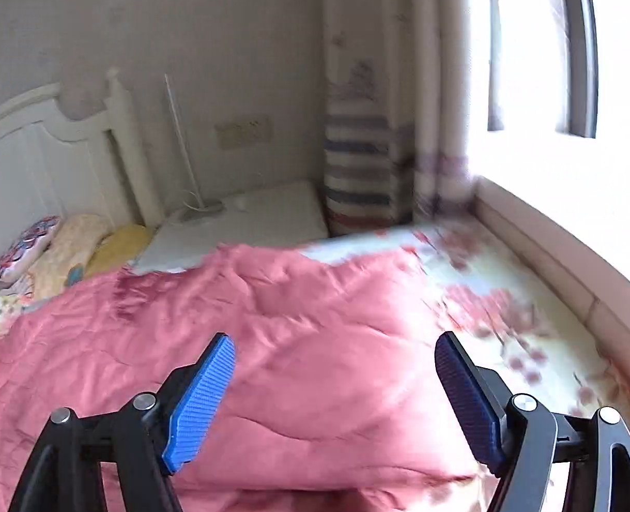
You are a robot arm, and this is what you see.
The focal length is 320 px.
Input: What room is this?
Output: A bedroom
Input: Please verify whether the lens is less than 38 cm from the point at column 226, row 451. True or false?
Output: True
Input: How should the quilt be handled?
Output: Grip the fabric gently by an edge and lift slowly so it doesn't snag or tear.
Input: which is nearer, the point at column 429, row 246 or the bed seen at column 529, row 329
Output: The bed seen at column 529, row 329
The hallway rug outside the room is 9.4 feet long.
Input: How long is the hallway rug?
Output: The hallway rug is 9.4 feet long.
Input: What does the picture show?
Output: Two gripper fingers with blue pads face a rumpled pink quilt on a bed with floral bedding, with a white headboard, a bedside table, curtains and a bright window beyond.
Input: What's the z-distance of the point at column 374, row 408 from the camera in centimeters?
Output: 16.4 cm
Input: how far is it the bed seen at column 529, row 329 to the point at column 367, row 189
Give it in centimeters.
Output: 57.7 cm
